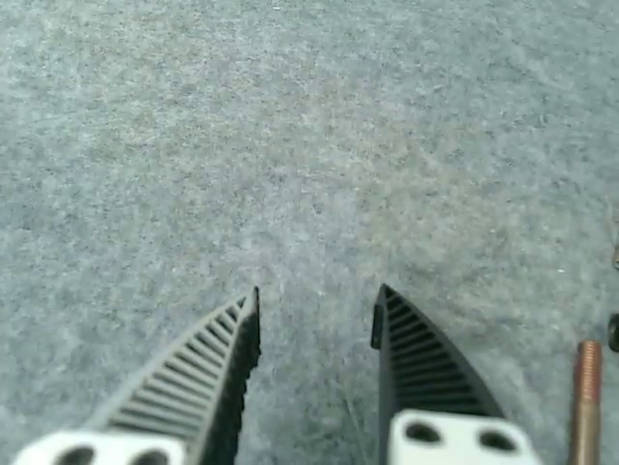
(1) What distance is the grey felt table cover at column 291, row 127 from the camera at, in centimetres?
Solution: approx. 20.7 cm
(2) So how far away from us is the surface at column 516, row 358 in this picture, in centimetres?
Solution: approx. 18.3 cm
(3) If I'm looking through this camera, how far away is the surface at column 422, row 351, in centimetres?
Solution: approx. 9.8 cm
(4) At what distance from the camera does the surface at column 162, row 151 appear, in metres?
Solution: approx. 0.194 m
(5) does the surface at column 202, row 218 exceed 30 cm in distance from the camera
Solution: no
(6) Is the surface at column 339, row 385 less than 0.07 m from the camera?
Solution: no
